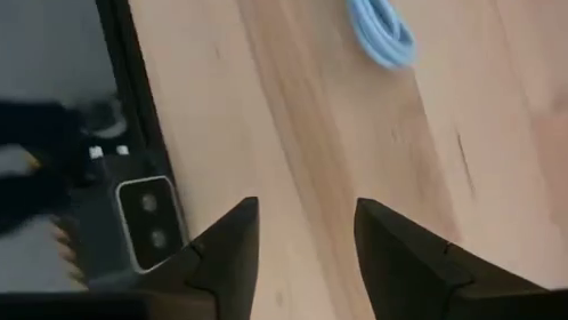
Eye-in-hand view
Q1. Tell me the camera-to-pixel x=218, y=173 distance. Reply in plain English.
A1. Relative to the camera, pixel x=218, y=173 sits at a depth of 215 mm.

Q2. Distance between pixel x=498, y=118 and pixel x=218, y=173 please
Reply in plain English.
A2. Going straight from pixel x=498, y=118 to pixel x=218, y=173 covers 151 mm.

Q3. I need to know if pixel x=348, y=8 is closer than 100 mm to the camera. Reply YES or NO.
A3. NO

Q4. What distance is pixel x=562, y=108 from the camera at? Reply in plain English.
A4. Along the camera's viewing axis, pixel x=562, y=108 is 180 mm out.

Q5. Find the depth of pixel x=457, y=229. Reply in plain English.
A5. Pixel x=457, y=229 appears at a camera distance of 191 mm.

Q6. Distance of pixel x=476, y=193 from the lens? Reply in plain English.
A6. Seen from the camera, pixel x=476, y=193 lies at a depth of 189 mm.

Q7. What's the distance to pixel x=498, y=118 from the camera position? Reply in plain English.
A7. The depth of pixel x=498, y=118 is 186 mm.

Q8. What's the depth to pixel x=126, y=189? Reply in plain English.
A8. Pixel x=126, y=189 appears at a camera distance of 181 mm.

